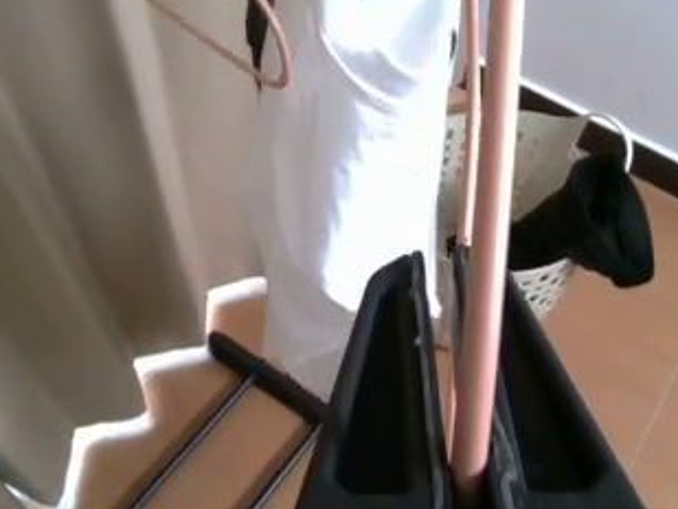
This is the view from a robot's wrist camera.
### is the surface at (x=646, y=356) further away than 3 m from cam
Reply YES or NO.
NO.

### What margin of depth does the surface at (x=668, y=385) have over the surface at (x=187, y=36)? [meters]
0.38

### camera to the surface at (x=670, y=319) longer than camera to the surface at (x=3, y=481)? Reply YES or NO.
YES.

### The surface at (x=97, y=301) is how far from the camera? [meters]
1.12

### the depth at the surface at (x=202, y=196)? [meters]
1.25

